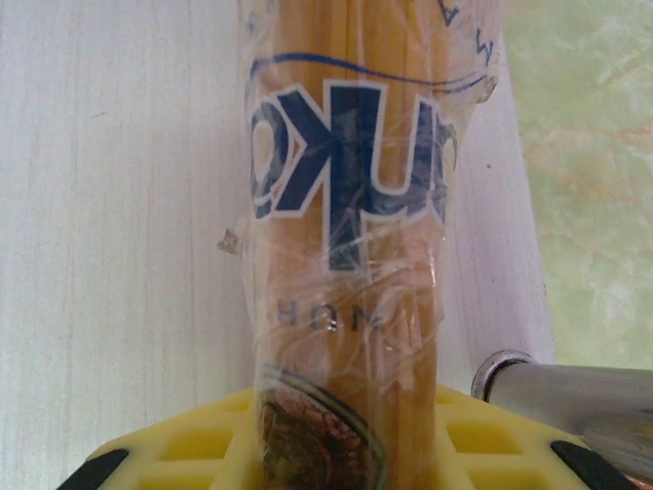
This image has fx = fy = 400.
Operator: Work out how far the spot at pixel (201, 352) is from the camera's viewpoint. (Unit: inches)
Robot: 4.5 inches.
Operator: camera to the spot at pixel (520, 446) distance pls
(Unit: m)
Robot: 0.062 meters.
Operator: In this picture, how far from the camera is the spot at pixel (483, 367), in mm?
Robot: 129 millimeters.
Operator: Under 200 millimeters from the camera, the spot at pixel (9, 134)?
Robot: Yes.
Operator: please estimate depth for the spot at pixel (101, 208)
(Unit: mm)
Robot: 114 millimeters.
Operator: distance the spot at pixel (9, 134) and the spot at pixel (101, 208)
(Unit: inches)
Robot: 1.3 inches.
